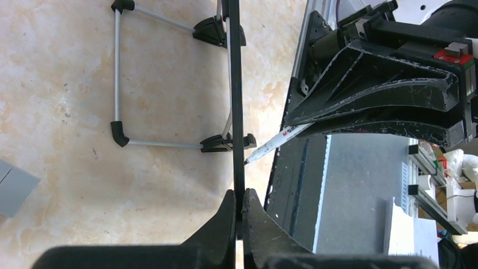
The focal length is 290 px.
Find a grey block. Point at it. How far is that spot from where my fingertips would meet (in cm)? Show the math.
Where the fingertips would meet: pixel (241, 196), depth ≈ 14.9 cm
Grey block: pixel (4, 202), depth ≈ 19.5 cm
Forward = object depth - fingertip depth = 19.5 - 14.9 = 4.6 cm
Right of the fingertips ≈ -16.4 cm
Down from the fingertips ≈ 1.0 cm
Straight-line distance = √(forward² + right² + down²) = √(4.6² + (-16.4)² + 1.0²) = 17.1 cm
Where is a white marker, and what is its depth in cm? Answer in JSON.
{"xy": [290, 132], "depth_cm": 24.7}
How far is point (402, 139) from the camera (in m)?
0.816
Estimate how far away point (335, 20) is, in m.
0.637
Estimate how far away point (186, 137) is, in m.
0.336
